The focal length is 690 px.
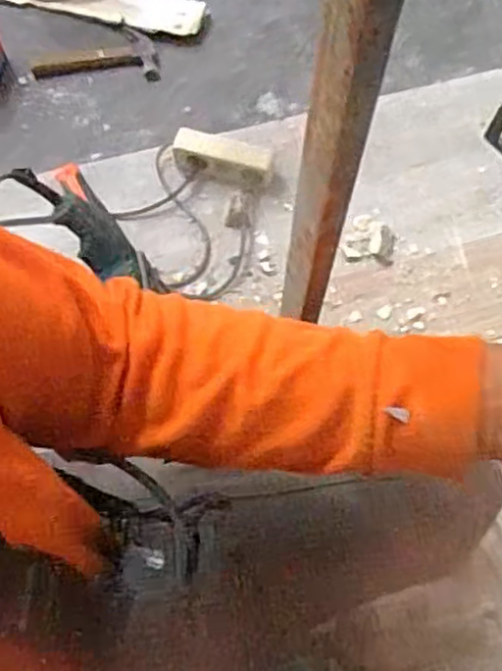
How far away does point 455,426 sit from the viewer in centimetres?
35.3

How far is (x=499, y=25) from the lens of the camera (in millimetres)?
1238

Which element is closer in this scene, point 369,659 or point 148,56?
point 369,659

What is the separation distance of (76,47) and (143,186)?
0.39 m

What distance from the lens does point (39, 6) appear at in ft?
3.97

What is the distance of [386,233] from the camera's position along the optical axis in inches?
40.88

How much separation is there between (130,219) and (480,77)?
65.6cm

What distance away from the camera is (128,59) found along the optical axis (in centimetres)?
116.2

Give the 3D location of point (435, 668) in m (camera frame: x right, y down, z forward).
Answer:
(0.209, 0.375, 0.819)

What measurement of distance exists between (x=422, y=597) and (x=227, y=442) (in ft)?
1.80

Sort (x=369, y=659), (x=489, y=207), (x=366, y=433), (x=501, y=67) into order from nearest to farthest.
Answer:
1. (x=366, y=433)
2. (x=369, y=659)
3. (x=489, y=207)
4. (x=501, y=67)

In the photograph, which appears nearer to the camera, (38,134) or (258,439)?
(258,439)

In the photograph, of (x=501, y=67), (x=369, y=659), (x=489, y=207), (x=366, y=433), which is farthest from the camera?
(x=501, y=67)

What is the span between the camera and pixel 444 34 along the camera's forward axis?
1.22m

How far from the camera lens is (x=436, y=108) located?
115.5 cm

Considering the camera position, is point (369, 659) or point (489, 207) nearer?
point (369, 659)

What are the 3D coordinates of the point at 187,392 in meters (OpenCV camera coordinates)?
(-0.035, 0.031, 0.382)

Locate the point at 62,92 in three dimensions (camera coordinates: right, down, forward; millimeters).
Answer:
(-324, -416, 1143)

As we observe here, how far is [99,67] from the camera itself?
3.819 ft

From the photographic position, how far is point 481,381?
345mm

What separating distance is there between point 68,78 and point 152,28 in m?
0.17

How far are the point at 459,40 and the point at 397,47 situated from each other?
13.7 cm

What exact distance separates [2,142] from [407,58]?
28.58 inches
